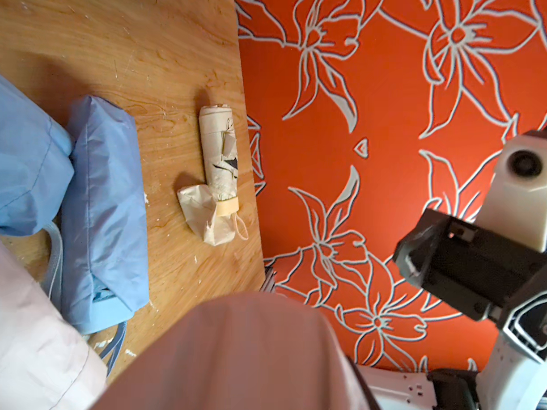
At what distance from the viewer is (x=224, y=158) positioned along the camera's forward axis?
0.462 meters

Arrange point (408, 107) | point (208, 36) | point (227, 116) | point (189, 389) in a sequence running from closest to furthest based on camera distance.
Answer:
point (189, 389) → point (227, 116) → point (208, 36) → point (408, 107)

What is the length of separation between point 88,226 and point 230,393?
19.6 cm

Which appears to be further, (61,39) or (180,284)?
(180,284)

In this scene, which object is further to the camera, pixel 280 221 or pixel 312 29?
pixel 280 221

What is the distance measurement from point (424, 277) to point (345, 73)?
532 mm

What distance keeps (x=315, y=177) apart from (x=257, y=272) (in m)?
0.261

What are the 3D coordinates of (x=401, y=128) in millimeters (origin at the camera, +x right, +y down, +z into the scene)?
(291, -164, 675)

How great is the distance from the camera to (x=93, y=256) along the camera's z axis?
0.754 feet

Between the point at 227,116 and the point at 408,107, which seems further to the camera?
the point at 408,107

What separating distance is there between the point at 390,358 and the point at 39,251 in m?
0.838

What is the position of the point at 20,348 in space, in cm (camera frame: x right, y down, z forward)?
(-13.9, 7.3, 16.9)

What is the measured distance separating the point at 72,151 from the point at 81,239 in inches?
2.44

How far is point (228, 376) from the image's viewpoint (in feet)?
0.279

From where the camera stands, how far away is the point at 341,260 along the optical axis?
785 mm

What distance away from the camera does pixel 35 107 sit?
0.196 metres

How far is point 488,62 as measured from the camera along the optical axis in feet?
1.980

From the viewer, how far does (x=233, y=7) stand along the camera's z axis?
2.049 ft

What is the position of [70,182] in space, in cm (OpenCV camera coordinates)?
(-15.3, -1.6, 23.0)

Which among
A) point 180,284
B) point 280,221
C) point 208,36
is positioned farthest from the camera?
point 280,221

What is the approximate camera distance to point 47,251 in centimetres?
23.6

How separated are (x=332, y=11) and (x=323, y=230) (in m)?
0.481

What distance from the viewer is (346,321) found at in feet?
2.689
